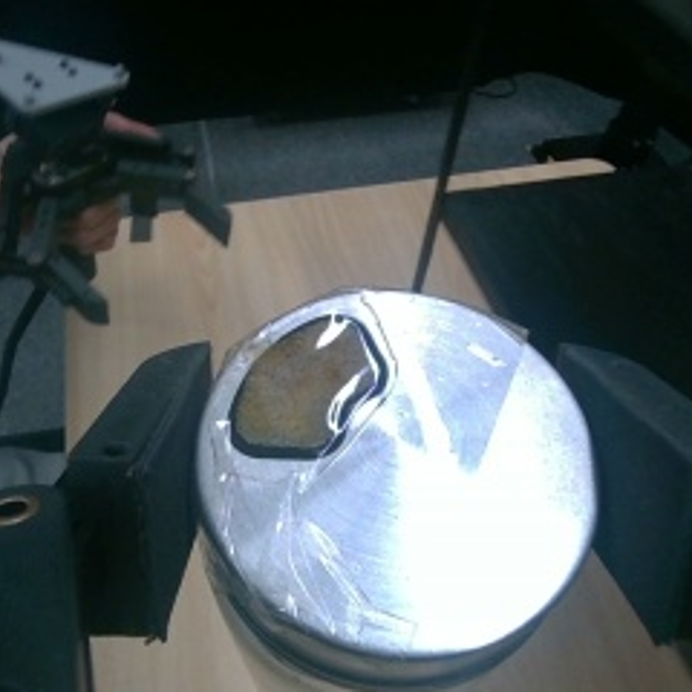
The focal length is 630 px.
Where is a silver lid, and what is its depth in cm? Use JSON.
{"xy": [393, 454], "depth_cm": 8.3}
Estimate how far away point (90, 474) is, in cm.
6.9
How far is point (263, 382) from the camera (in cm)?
9.0
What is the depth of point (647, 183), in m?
0.538
